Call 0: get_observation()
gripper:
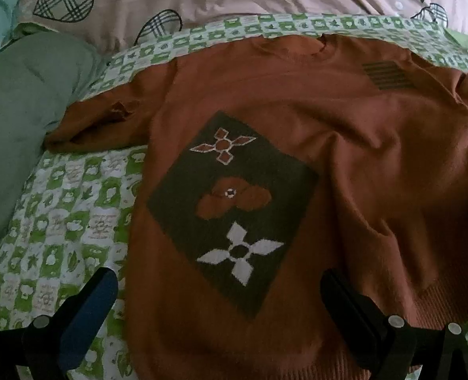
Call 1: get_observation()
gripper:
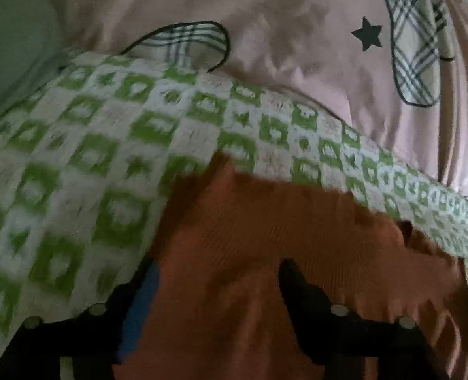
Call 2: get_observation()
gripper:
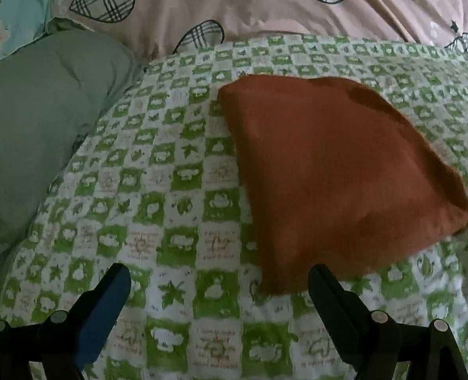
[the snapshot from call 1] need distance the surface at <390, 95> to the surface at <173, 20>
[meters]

0.307 m

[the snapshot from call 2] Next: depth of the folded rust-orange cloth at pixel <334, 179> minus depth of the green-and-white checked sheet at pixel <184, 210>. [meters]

-0.050 m

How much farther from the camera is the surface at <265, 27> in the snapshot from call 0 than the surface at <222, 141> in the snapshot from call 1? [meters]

0.224 m

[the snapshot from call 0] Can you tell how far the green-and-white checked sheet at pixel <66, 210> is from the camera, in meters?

0.269 m

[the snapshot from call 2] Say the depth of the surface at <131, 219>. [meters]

0.262 m

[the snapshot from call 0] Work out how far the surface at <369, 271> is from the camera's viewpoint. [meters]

0.160 m

